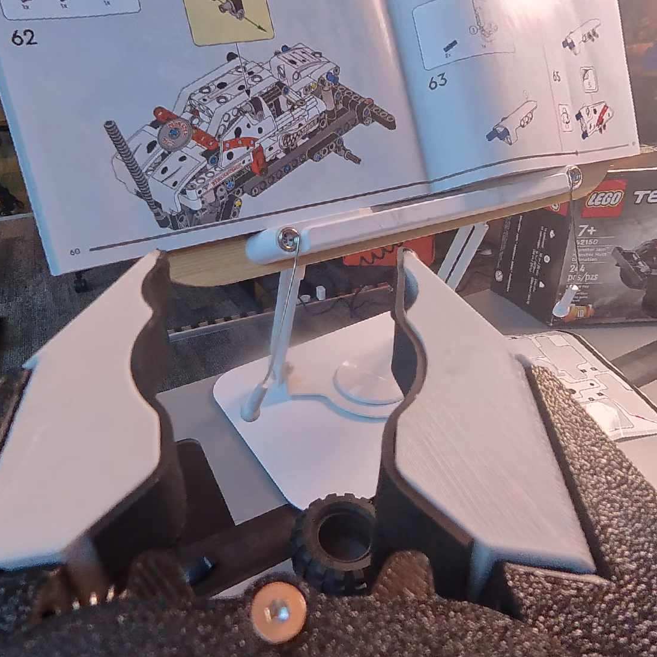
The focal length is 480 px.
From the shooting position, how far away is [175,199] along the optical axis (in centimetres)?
21.1

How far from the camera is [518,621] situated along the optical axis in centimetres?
5.9

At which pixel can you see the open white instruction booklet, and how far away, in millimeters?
[215, 105], 215 millimeters

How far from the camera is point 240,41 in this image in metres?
0.22

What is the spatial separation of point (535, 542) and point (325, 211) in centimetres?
19.7

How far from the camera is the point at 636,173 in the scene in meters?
0.40

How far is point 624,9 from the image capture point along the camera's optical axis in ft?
1.60

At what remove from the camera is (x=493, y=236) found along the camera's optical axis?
579 mm

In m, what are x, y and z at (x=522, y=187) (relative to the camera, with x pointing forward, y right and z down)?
(0.282, 0.108, -0.082)

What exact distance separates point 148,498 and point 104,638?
0.02 m

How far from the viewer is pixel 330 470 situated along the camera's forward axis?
1.041 ft

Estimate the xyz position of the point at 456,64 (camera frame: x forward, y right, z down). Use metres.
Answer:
(0.255, 0.066, -0.140)

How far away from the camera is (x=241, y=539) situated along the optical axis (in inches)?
10.89
